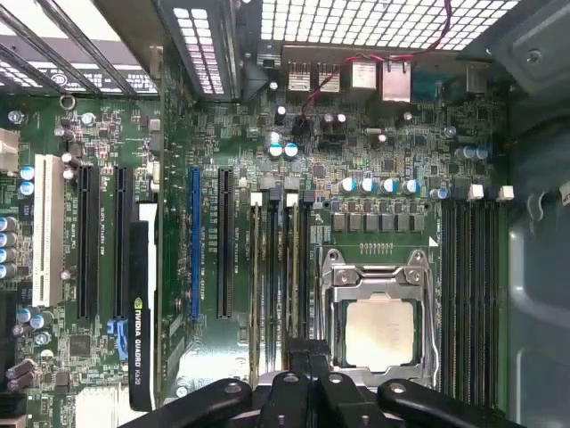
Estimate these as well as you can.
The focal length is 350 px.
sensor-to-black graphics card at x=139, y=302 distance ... 0.147 metres
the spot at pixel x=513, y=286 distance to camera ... 0.233 metres
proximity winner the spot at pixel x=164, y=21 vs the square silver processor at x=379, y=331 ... The spot at pixel x=164, y=21
